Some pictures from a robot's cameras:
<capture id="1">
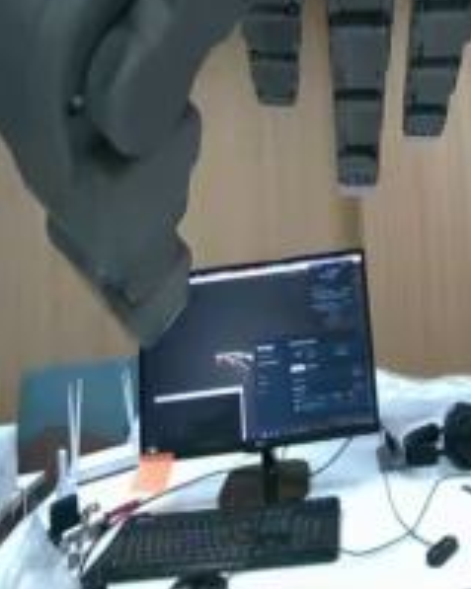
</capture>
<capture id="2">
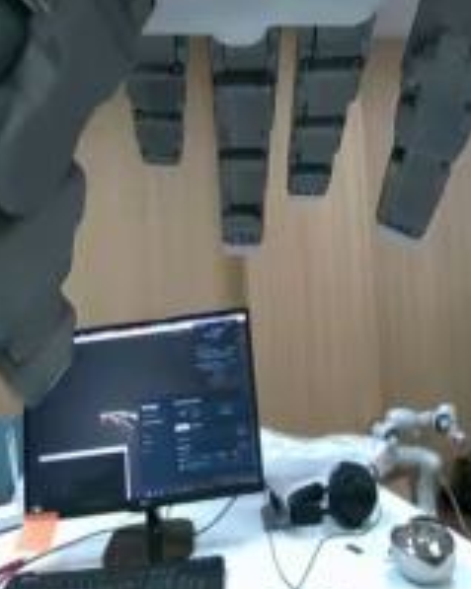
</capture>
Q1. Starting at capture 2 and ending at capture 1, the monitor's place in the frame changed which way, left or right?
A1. right

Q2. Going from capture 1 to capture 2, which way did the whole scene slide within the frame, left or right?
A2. left

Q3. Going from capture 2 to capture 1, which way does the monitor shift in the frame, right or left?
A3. right

